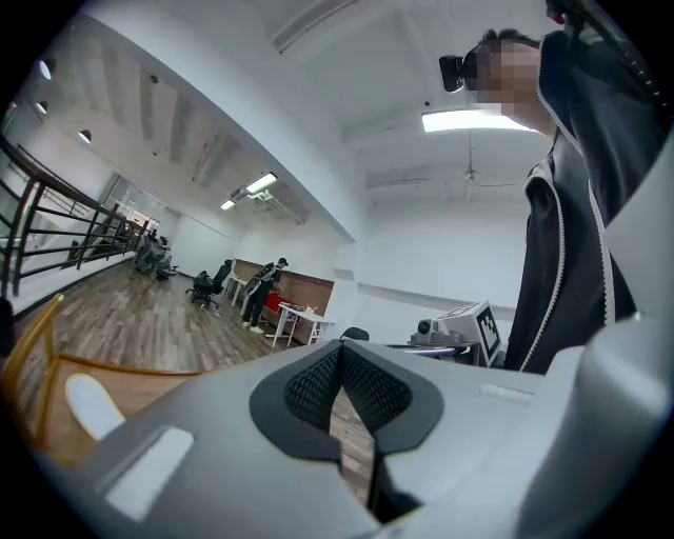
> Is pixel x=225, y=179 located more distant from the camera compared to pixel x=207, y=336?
yes
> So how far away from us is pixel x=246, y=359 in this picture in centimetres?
166 cm
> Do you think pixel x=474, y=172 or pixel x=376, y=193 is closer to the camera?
pixel x=474, y=172
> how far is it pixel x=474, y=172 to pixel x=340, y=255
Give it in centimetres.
227 cm
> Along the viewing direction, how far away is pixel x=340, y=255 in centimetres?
270 cm
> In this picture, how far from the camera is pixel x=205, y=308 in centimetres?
266 cm
